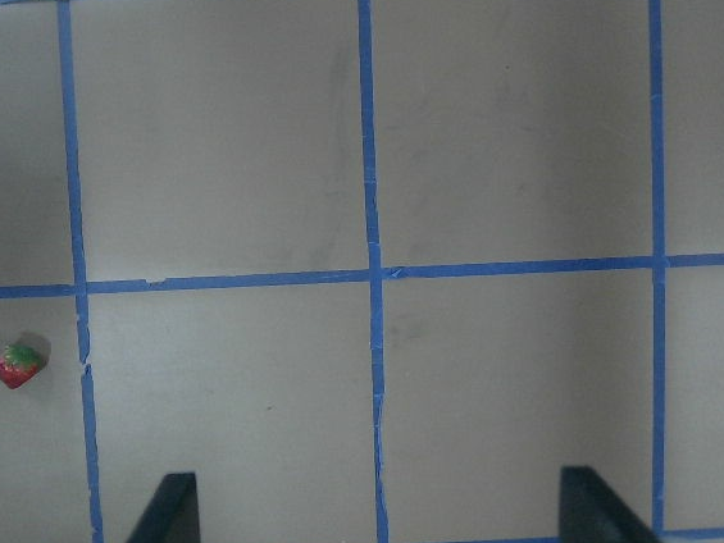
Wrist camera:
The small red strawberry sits 400 millimeters from the gripper's fingertips.
